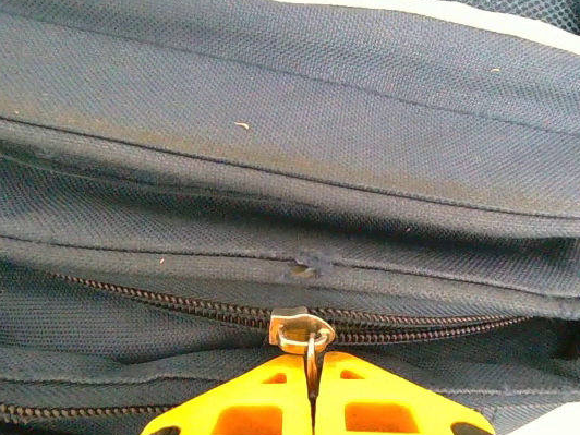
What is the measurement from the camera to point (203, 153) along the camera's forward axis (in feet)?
0.29

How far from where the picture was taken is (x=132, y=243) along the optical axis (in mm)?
93

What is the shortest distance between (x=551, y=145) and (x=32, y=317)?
0.466ft

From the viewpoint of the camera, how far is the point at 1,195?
0.10 meters

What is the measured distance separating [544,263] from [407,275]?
36 mm

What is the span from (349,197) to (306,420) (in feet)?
0.15

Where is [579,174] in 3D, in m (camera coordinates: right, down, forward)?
(0.070, -0.010, 0.098)

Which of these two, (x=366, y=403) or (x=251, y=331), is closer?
(x=366, y=403)

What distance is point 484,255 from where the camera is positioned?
0.326ft

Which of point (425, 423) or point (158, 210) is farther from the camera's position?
point (158, 210)

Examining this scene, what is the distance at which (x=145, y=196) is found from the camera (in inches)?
3.84

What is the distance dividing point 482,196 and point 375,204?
0.02m

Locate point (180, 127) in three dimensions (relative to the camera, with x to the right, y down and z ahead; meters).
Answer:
(-0.023, -0.019, 0.092)

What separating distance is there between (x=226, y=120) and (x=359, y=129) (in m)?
0.03

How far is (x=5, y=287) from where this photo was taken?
0.376 feet

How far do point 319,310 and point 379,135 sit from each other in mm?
43

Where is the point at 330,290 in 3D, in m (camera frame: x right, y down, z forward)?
(0.009, 0.017, 0.097)

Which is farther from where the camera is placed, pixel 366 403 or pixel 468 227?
pixel 468 227

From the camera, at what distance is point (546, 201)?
0.09 metres

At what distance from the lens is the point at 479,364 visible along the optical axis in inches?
4.33

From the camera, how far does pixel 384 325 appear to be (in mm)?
103
